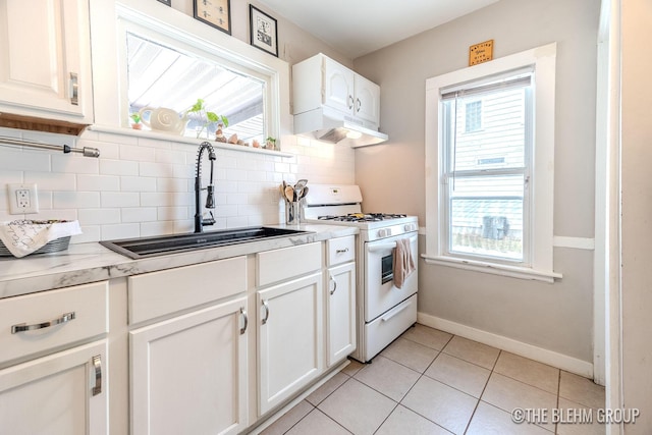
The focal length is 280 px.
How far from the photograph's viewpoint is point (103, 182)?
1358 mm

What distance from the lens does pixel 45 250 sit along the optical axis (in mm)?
1002

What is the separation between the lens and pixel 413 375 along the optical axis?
1765mm

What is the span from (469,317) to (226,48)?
2652mm

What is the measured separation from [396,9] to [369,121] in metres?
0.84

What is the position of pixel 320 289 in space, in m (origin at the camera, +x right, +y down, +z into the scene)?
(-0.03, 0.42, 1.58)

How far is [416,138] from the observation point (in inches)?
95.0

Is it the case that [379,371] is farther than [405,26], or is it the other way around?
[405,26]

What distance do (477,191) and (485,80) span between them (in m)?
0.82

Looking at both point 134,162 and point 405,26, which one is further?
point 405,26

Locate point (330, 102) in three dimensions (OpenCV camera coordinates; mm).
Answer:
(36, -896, 2146)

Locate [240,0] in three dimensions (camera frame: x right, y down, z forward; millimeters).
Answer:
(-582, -1484, 1887)

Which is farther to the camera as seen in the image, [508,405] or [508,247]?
[508,247]

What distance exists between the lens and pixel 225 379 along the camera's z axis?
1157 millimetres

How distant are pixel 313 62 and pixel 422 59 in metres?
0.97

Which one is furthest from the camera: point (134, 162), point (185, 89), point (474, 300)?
point (474, 300)

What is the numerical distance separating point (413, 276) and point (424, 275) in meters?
0.15

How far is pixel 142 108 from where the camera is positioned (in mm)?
1580

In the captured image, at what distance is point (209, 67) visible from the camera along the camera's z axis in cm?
186

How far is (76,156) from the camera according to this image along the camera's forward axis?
129cm

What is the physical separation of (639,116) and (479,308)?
1.61m

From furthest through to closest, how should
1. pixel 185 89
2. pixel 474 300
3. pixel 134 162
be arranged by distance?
pixel 474 300, pixel 185 89, pixel 134 162

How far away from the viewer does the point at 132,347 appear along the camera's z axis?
0.91m
